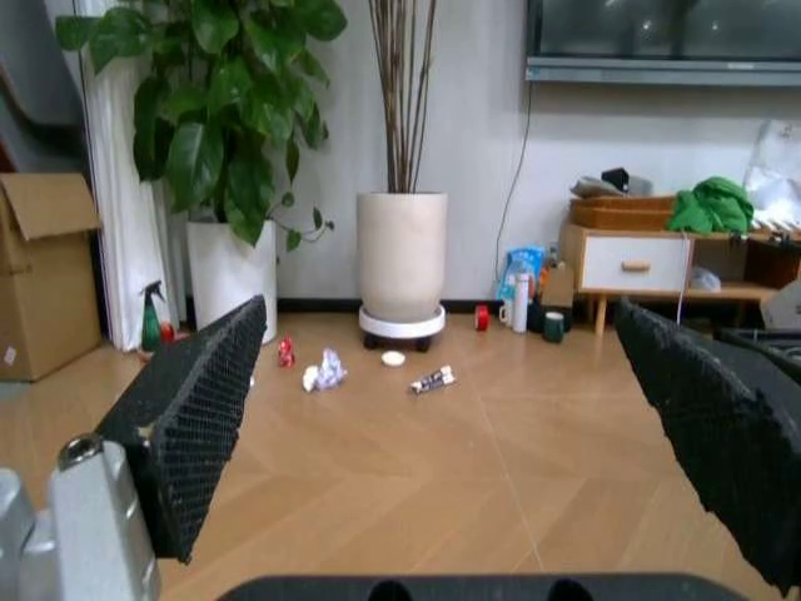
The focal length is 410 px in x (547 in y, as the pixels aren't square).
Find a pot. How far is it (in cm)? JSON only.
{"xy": [402, 228], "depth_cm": 160.8}
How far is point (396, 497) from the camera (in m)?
0.96
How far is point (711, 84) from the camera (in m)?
1.92
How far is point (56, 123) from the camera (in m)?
1.67
